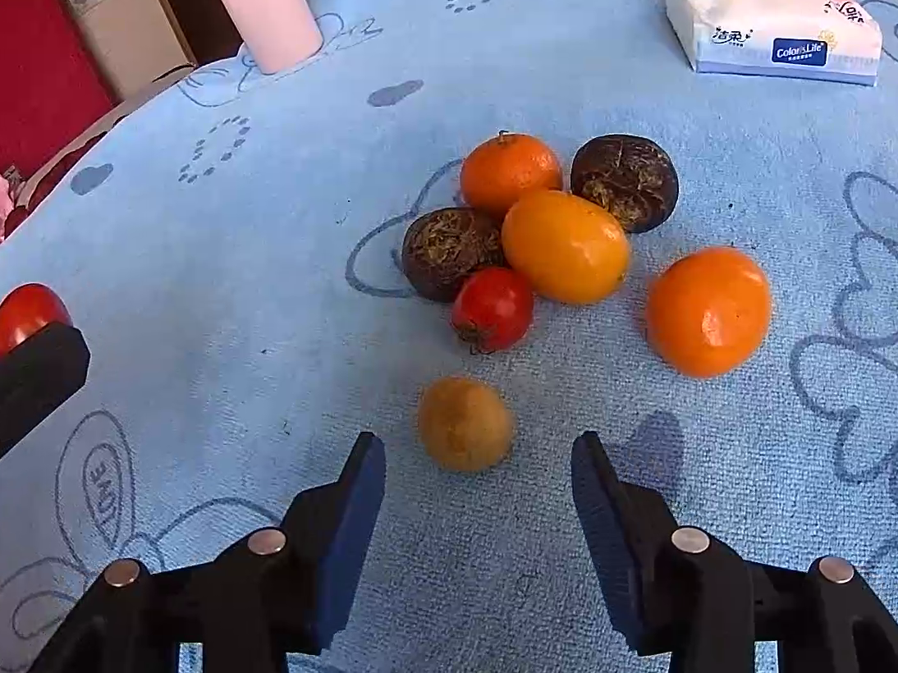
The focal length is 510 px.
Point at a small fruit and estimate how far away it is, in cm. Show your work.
Position in the image: (559, 239)
Opposite edges: (503, 223), (625, 272)
Size in the image = sqrt((625 - 503)^2 + (272 - 223)^2) = 131 px
True size: about 4.3 cm
Depth = focal length * true size / size in the image = 510 * 4.3 / 131 = 16.7 cm
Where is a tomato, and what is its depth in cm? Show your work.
Position in the image: (495, 302)
Opposite edges: (464, 341), (522, 278)
Size in the image = sqrt((522 - 464)^2 + (341 - 278)^2) = 86 px
True size: about 2.7 cm
Depth = focal length * true size / size in the image = 510 * 2.7 / 86 = 16.0 cm
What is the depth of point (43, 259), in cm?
23.3
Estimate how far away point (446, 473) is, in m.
0.15
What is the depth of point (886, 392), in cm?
12.3
